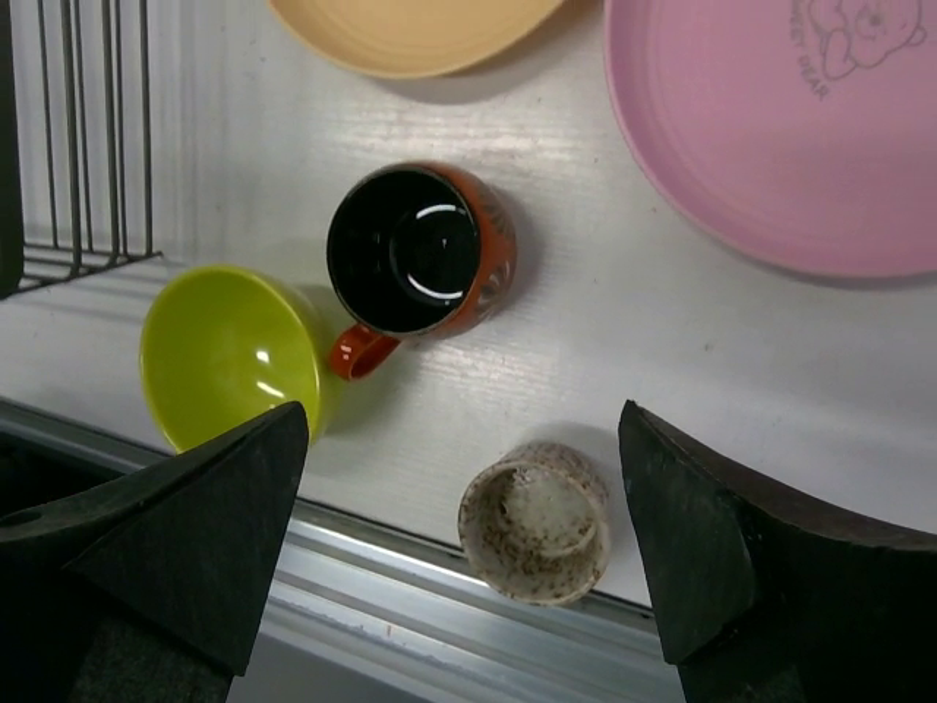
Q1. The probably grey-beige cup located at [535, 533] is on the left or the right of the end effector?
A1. right

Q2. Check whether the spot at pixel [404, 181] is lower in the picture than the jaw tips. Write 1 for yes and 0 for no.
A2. 0.

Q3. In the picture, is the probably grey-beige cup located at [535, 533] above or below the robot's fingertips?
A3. The probably grey-beige cup located at [535, 533] appears below the robot's fingertips in the picture.

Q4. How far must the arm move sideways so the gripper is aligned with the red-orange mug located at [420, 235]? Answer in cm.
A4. It comes to 2.6cm left.

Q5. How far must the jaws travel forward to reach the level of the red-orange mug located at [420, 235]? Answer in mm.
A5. 147mm along the approach axis.

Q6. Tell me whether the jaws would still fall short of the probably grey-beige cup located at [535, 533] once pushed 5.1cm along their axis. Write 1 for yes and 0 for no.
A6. 0

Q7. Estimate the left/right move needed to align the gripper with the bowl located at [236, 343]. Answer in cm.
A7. About 13.2cm left.

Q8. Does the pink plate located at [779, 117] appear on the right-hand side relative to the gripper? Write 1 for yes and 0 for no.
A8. 1

